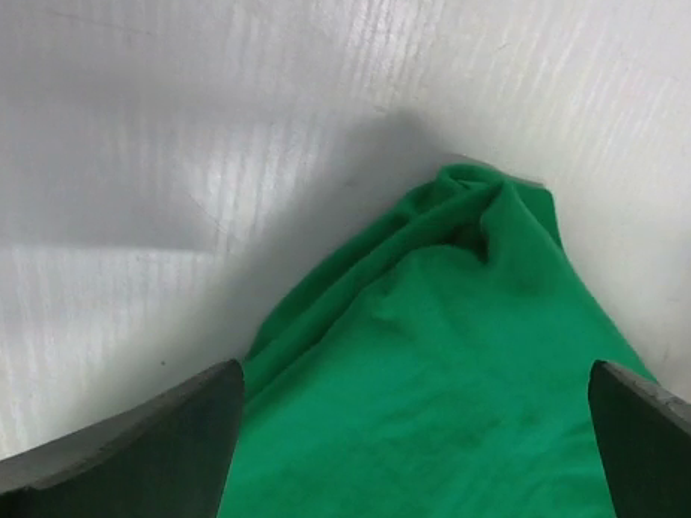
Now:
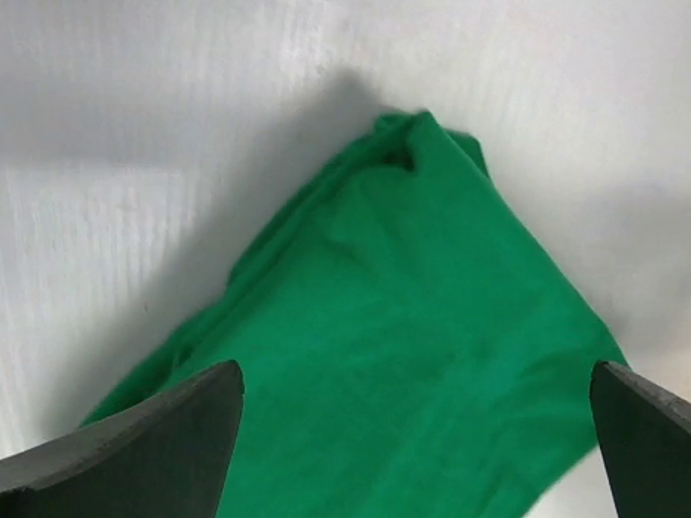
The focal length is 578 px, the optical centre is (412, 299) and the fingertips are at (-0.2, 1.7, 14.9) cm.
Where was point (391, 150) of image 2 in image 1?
[460, 223]
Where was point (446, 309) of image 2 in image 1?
[497, 374]
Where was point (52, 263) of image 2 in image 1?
[59, 319]
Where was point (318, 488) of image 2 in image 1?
out of view
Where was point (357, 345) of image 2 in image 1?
[395, 412]
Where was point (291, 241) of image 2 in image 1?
[333, 319]
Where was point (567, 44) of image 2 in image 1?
[664, 85]
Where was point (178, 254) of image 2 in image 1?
[200, 313]
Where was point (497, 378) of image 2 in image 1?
[540, 440]
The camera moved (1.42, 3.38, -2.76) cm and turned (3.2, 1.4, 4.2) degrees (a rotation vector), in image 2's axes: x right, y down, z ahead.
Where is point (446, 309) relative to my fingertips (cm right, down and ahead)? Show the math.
Match in image 1: (497, 374)
Lens distortion: small
Corrected for the turn = (497, 374) rotated by (-3.2, -1.4, -4.2) degrees = (490, 401)
Disparity in y = 401 - 309 = 92 px
Pixels from centre = 401 - 299 = 102 px
Depth = (focal length * move down - pixels from centre * move ahead) / disparity = (578 * 3.38 - 102 * (-2.76)) / 92 = (1953.64 - (-281.52)) / 92 = 2235.16 / 92 = 24.3 cm
Right of the camera = (x - centre x) * depth / focal length = (446 - 412) * 24.3 / 578 = 1.4 cm
Down from the camera = (y - centre y) * depth / focal length = (309 - 299) * 24.3 / 578 = 0.4 cm
From the fingertips = (right, down, depth) - fingertips = (1.4, 0.4, 24.3) - (-0.2, 1.7, 14.9) = (1.6, -1.3, 9.4) cm
Between the fingers? no
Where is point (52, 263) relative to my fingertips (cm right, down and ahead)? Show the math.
Match in image 1: (59, 319)
Lens distortion: small
Corrected for the turn = (59, 319) rotated by (-3.2, -1.4, -4.2) degrees = (41, 379)
Disparity in y = 379 - 263 = 116 px
Pixels from centre = 379 - 299 = 80 px
Depth = (focal length * move down - pixels from centre * move ahead) / disparity = (578 * 3.38 - 80 * (-2.76)) / 116 = (1953.64 - (-220.8)) / 116 = 2174.44 / 116 = 18.7 cm
Right of the camera = (x - centre x) * depth / focal length = (52 - 412) * 18.7 / 578 = -11.6 cm
Down from the camera = (y - centre y) * depth / focal length = (263 - 299) * 18.7 / 578 = -1.2 cm
From the fingertips = (right, down, depth) - fingertips = (-11.6, -1.2, 18.7) - (-0.2, 1.7, 14.9) = (-11.4, -2.9, 3.8) cm
Between the fingers? no
